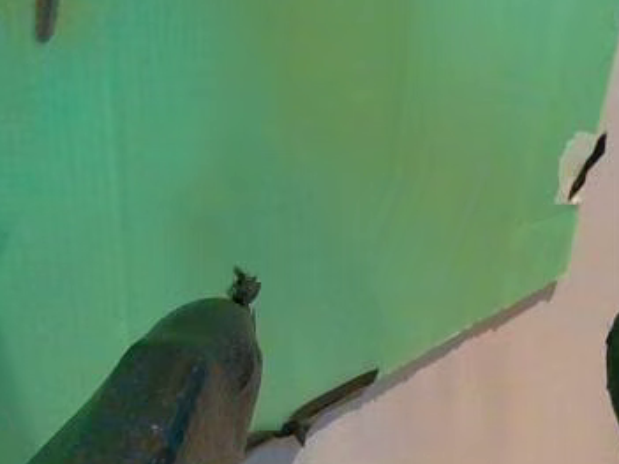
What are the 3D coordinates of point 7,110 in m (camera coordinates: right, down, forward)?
(-0.072, -0.029, 0.181)

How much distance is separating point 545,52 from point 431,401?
0.200 meters

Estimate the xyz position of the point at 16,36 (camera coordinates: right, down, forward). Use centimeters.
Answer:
(-6.8, -4.6, 17.6)

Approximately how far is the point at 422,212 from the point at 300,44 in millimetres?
113

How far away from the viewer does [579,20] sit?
365 millimetres

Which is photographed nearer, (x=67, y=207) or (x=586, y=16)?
(x=67, y=207)

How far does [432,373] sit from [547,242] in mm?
115

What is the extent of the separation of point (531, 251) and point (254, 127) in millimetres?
246

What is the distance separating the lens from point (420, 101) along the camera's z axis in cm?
29.2

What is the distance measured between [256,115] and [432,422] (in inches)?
9.92

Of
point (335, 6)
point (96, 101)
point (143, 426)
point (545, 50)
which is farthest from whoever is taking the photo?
point (545, 50)

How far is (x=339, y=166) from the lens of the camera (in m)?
0.270

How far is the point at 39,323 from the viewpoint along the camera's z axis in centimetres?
20.5

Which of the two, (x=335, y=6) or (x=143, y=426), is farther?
(x=335, y=6)

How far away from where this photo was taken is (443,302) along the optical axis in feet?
1.205

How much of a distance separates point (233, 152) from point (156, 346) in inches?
6.16

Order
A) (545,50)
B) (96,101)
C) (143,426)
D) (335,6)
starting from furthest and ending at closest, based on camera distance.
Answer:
(545,50) → (335,6) → (96,101) → (143,426)

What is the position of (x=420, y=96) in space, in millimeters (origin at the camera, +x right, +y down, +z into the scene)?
(46, -55, 291)

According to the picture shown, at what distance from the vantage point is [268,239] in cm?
25.6

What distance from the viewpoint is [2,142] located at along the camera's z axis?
18.2cm

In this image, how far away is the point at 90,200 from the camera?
20.4cm

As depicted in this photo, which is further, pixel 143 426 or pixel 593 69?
pixel 593 69

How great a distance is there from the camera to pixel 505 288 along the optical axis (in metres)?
0.415
